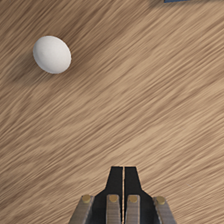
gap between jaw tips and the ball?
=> About 14.2 centimetres.
